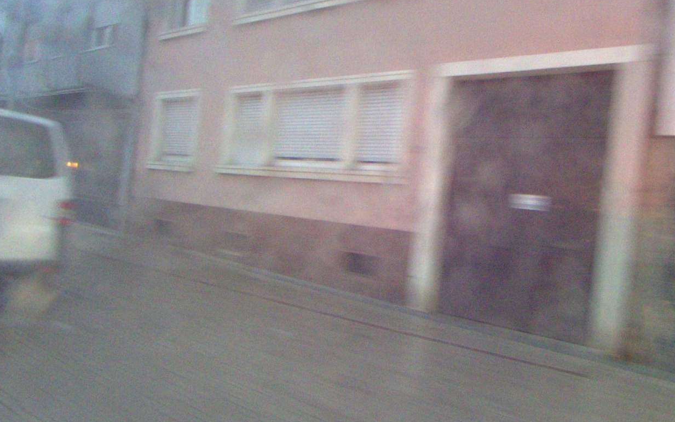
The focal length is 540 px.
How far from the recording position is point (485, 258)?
7632 mm

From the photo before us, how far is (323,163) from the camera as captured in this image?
32.8 ft

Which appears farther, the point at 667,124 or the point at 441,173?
the point at 441,173

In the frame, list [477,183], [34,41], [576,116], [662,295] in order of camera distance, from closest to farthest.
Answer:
[662,295], [576,116], [477,183], [34,41]

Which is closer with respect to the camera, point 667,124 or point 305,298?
point 667,124

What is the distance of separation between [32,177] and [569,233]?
667 cm

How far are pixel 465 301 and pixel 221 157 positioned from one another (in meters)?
6.26

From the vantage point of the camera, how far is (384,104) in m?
9.07

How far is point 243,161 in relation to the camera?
11482 mm

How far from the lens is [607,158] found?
257 inches

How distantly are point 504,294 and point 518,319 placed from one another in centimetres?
40

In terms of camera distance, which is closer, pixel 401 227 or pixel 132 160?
pixel 401 227

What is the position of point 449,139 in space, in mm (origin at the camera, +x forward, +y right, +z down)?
(8171, 1719, -1052)

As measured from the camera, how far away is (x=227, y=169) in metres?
11.4

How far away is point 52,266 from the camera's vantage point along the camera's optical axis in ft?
19.8

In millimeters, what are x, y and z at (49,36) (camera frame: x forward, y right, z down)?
(18132, -8861, -5215)

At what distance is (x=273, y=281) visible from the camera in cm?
992

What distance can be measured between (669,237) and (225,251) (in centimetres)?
836

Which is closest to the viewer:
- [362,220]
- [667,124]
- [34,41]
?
[667,124]

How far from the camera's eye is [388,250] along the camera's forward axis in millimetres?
8547

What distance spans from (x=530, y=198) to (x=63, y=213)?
224 inches

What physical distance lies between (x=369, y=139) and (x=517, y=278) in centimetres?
345

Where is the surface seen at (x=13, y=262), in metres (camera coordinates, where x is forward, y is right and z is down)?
(5.79, -3.19, 0.50)
